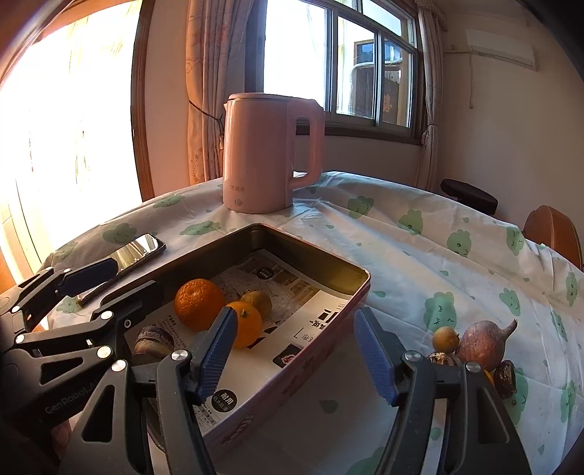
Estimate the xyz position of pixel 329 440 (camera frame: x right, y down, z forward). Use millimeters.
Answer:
(22, 121, 105)

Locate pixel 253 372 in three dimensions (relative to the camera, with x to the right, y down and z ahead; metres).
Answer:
(-0.031, 0.090, 0.148)

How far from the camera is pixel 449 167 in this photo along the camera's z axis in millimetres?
1842

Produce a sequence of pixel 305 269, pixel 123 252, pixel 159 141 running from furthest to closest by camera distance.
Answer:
pixel 159 141 > pixel 123 252 > pixel 305 269

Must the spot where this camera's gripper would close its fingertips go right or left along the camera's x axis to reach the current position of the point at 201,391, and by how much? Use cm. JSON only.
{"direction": "left", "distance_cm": 3.4}

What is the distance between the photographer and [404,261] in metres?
0.265

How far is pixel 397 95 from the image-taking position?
1.547 metres

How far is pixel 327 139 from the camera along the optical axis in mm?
1249

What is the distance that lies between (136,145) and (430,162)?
2.324 meters

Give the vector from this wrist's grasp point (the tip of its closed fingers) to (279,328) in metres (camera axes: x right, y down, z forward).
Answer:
(-0.014, 0.030, 0.057)

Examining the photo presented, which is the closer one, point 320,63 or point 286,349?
point 286,349

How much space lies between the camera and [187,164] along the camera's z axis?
2.886ft

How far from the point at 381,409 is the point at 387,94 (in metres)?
2.126

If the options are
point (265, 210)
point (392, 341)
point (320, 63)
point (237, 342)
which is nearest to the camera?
point (392, 341)

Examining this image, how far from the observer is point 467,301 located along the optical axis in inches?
7.99

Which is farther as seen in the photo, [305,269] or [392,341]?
[305,269]

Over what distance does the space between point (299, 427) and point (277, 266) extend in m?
0.174

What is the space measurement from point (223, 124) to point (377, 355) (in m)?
0.995

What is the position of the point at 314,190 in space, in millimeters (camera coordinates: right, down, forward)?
(39, -123, 435)

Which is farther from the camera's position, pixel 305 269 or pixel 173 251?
pixel 173 251

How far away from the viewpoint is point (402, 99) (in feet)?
5.222

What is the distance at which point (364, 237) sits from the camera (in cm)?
31.5

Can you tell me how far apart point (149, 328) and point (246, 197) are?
0.938ft

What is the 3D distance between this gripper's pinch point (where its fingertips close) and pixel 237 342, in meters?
0.067

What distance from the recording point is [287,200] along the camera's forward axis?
1.349 ft

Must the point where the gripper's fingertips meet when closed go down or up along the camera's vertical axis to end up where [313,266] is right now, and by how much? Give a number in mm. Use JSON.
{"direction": "up", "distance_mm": 21}

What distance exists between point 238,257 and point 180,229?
0.501ft
